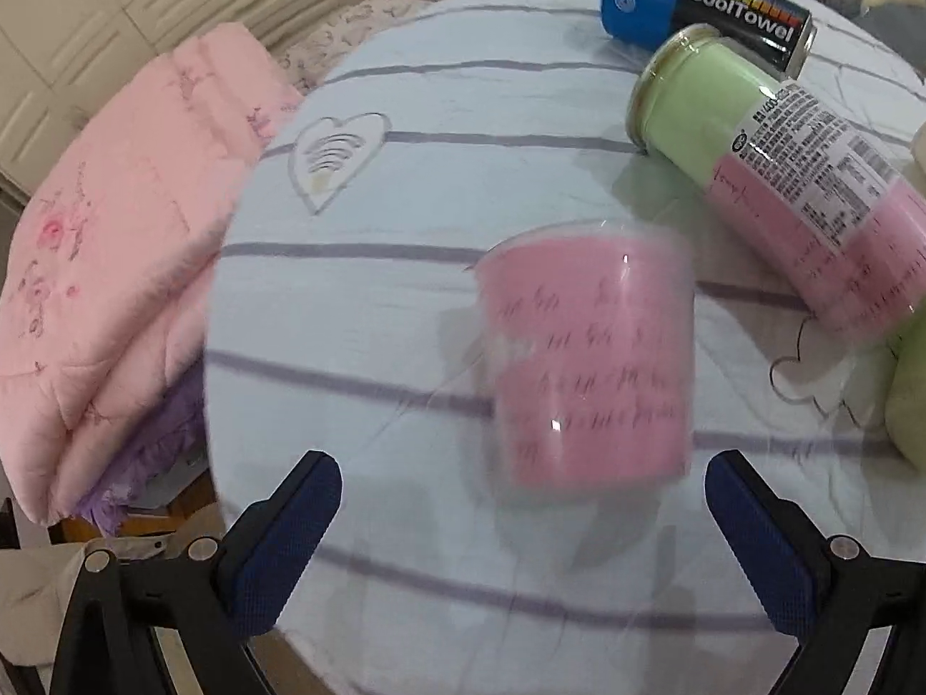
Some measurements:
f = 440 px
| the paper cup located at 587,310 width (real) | 0.056 m |
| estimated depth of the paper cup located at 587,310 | 0.107 m |
